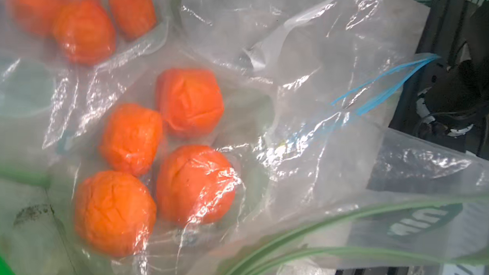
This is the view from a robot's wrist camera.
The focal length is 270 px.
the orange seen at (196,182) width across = 73 millimetres
